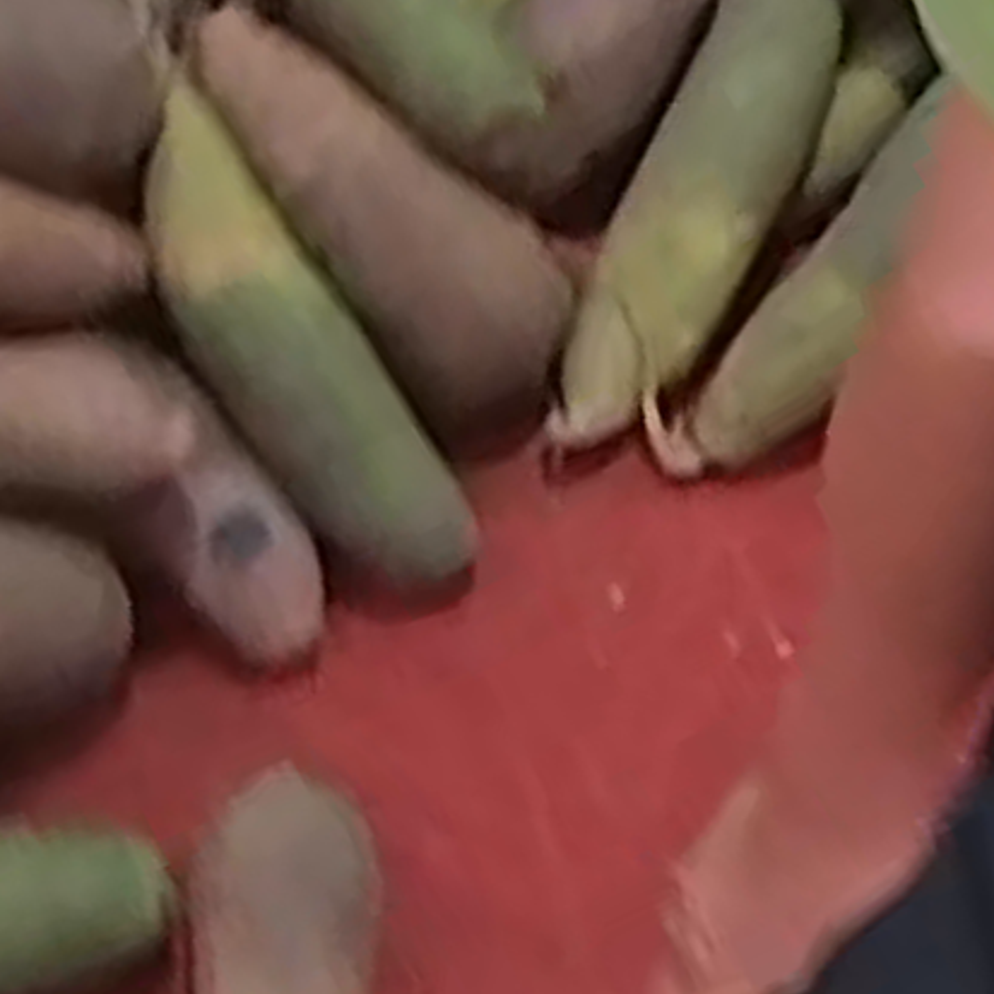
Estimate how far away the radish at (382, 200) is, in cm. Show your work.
Opposite edges: (231, 5), (519, 422)
Actual size ≈ 19.6 cm
Size in pixels = √((519 - 231)² + (422 - 5)²) = 507 px
Focal length ≈ 1900 px
Distance = focal length · actual size / size in pixels = 1900 · 19.6 / 507 = 73.5 cm
